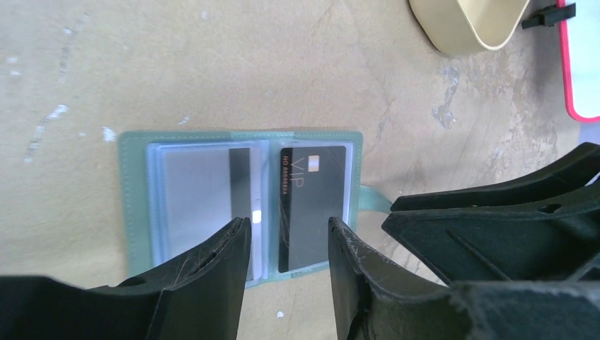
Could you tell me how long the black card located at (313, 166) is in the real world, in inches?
around 3.3 inches

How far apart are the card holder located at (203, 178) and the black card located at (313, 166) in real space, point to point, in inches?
around 2.9 inches

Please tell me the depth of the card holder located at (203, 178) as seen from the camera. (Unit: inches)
around 6.8 inches

